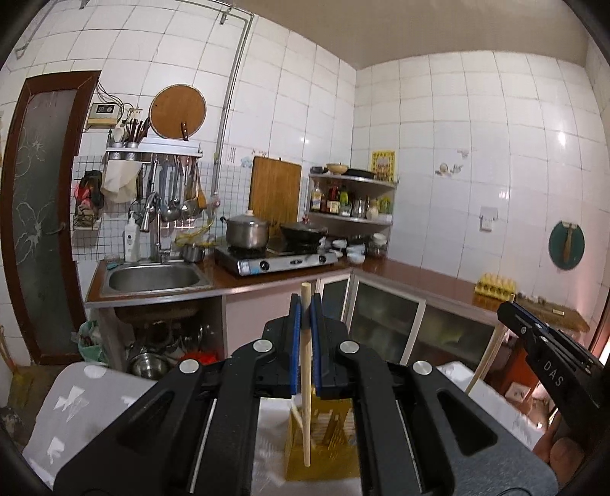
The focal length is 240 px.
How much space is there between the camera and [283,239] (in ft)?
5.512

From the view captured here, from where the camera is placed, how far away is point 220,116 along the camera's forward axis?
131.4 cm

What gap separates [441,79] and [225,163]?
75.67 inches

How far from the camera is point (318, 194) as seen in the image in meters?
1.933

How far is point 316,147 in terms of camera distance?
1.916 metres

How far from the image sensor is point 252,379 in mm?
61

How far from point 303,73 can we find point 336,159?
33.95 inches

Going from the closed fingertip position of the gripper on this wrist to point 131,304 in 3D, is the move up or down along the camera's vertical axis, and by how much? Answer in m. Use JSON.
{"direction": "down", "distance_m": 0.196}

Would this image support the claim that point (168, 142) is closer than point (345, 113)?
Yes

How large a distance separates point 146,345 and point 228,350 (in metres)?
0.575

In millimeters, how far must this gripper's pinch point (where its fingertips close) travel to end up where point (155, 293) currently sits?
894

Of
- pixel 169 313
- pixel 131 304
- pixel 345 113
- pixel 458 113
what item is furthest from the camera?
pixel 345 113

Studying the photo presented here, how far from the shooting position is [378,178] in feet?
6.617

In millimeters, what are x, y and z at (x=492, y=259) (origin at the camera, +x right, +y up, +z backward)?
(1350, -119, -1306)

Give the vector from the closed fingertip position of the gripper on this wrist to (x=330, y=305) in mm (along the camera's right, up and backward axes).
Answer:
(169, -372, -1372)

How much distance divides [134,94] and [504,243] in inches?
101.87

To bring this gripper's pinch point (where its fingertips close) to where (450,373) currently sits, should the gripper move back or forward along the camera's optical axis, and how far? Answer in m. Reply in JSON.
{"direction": "forward", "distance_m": 0.360}

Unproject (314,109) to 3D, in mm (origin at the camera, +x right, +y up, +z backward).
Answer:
(81, 1156, -1815)

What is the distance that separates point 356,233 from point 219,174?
1.298 metres

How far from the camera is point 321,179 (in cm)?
192.5

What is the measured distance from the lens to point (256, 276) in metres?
1.155

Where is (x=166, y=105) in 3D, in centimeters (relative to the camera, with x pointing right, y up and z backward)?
(-81.9, 81.5, -104.5)

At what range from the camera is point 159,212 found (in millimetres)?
1090

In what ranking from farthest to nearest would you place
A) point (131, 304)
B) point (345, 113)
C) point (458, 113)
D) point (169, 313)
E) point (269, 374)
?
1. point (345, 113)
2. point (458, 113)
3. point (169, 313)
4. point (131, 304)
5. point (269, 374)

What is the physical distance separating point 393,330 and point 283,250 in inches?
34.37

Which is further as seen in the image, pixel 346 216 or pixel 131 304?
pixel 346 216
